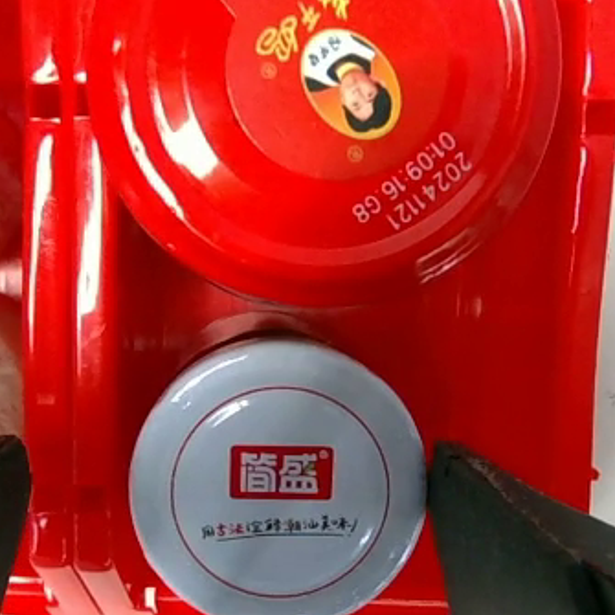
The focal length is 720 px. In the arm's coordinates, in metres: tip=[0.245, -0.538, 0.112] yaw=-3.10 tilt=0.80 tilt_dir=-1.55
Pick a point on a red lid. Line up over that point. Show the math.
Red lid: pixel (324, 101)
Where the gripper would land: (224, 455)
Offset right in the picture ≈ 0.014 m
Offset up in the picture ≈ 0.057 m
Picture right, in the arm's axes = (cos(yaw), sin(yaw)) = (cos(-3.10), sin(-3.10)) = (-0.999, -0.042)
Picture up, in the arm's axes = (-sin(yaw), cos(yaw)) = (0.042, -0.999)
Move = offset right × picture right + offset up × picture up = 0.014 × (-0.999, -0.042) + 0.057 × (0.042, -0.999) = (-0.012, -0.058) m
Goal = tip + move = (0.245, -0.538) + (-0.012, -0.058) = (0.233, -0.596) m
Distance to move = √((-0.012)² + (-0.058)²) = 0.059 m
Already lined up (within 0.02 m)? 0.059 ≥ 0.02, so no
